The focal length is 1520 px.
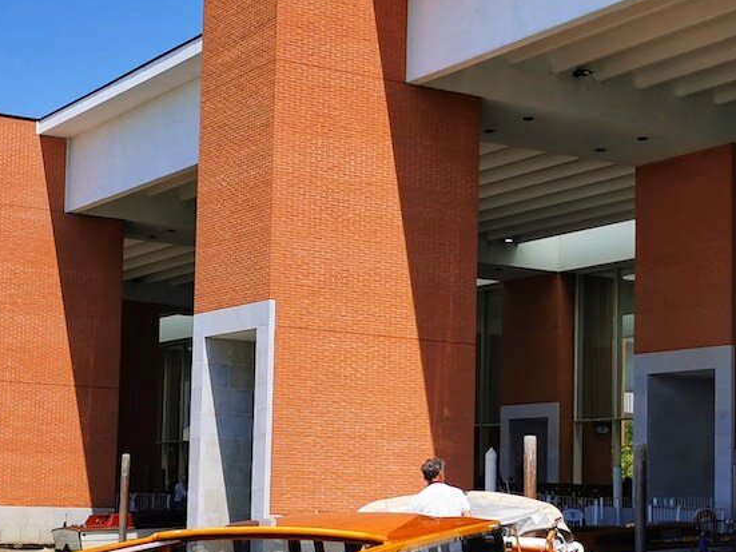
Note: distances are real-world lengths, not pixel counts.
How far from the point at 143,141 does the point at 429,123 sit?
8.07 m

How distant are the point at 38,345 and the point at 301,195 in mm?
12785

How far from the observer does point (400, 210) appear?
22.2 metres

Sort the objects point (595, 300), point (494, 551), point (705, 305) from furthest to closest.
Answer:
point (595, 300) → point (705, 305) → point (494, 551)

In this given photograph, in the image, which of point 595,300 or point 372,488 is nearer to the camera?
point 372,488

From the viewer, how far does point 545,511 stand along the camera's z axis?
12.1m

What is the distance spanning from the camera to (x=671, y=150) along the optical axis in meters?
25.9

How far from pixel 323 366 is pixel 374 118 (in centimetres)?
368

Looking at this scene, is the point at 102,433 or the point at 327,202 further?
the point at 102,433

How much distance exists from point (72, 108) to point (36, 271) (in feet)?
13.0

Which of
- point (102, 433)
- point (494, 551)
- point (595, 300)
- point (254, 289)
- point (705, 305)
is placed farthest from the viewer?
point (595, 300)

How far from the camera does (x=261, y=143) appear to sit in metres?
21.4

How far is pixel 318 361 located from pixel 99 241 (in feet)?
42.6

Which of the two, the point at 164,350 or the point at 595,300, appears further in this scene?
the point at 164,350

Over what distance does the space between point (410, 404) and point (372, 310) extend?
4.99ft

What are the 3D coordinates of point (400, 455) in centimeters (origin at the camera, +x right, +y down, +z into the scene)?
(45, 258, 2204)

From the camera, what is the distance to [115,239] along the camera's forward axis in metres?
33.2

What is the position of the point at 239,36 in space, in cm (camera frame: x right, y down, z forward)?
(-187, -349, 2207)

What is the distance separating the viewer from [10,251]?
31867mm

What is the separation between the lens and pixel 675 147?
84.5ft

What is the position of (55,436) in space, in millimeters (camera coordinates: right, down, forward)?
(-6715, 3460, 32148)

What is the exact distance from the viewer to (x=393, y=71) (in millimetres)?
22217

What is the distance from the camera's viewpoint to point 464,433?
75.5 feet
